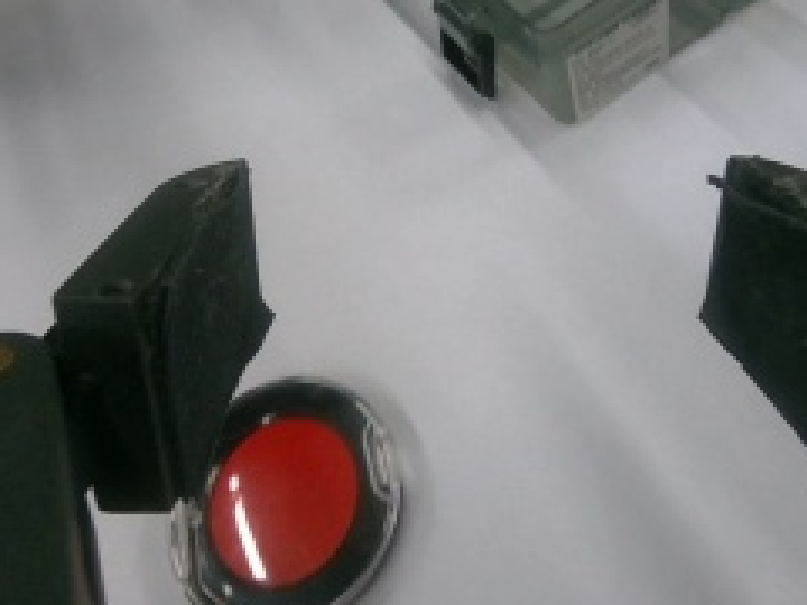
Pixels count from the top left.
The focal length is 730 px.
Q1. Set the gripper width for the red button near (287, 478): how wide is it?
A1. Approx. 3.9 cm

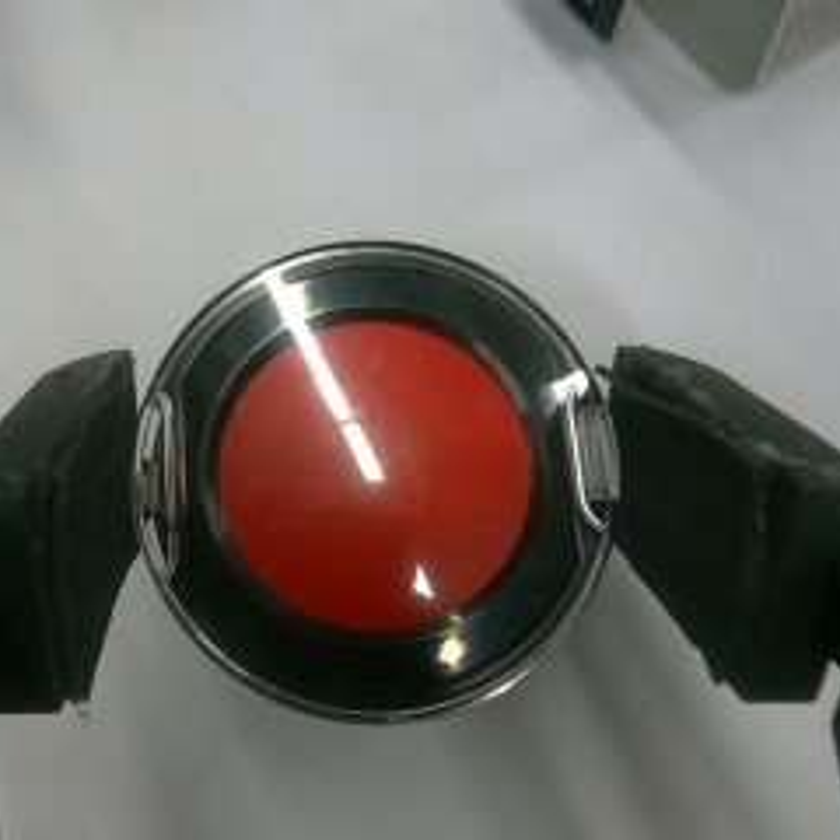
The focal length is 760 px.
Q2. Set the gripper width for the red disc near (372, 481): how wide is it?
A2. Approx. 3.5 cm

